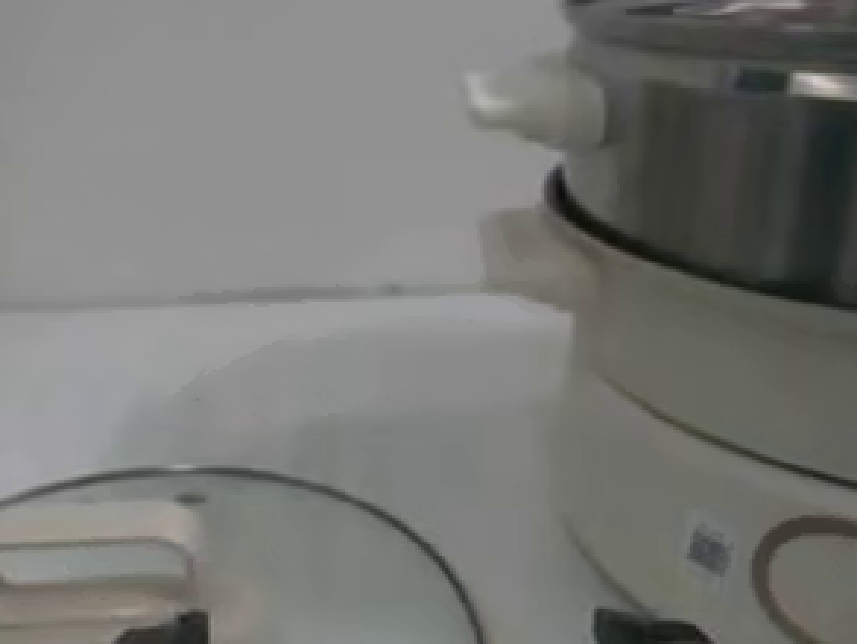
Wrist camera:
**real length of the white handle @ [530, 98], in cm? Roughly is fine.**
close to 5 cm

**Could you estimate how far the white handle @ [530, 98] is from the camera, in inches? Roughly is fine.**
About 13 in.

